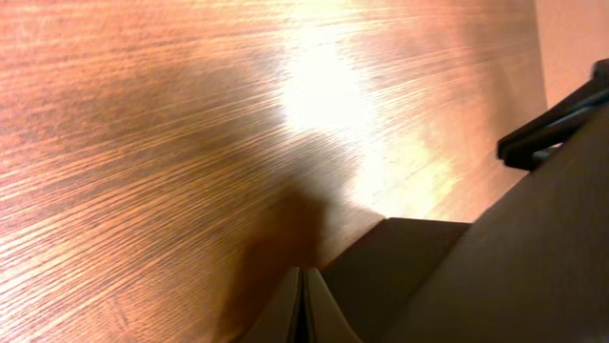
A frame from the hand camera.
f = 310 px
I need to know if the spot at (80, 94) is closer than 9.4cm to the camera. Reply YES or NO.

NO

